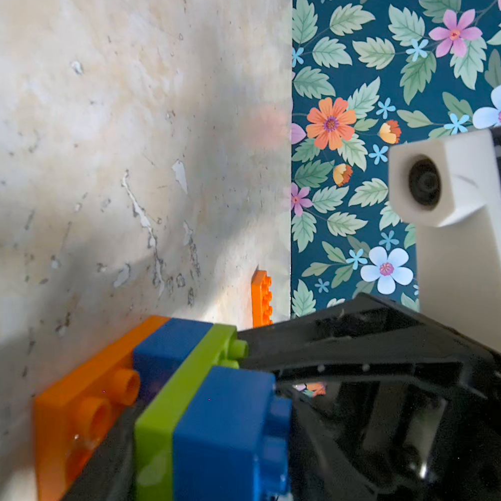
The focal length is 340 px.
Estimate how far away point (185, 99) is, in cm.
17.3
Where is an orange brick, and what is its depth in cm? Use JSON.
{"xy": [77, 409], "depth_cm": 9.2}
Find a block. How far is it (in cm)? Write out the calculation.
Location: (231, 453)
Edges: (173, 447), (287, 452)
Span in pixels = sqrt((287 - 173)^2 + (452 - 447)^2) = 114 px
Real span ≈ 2.5 cm
Distance from the camera = focal length * real span / span in pixels = 340 * 2.5 / 114 = 7.5 cm
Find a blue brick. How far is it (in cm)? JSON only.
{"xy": [167, 346], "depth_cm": 11.9}
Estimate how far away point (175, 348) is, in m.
0.117
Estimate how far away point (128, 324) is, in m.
0.130
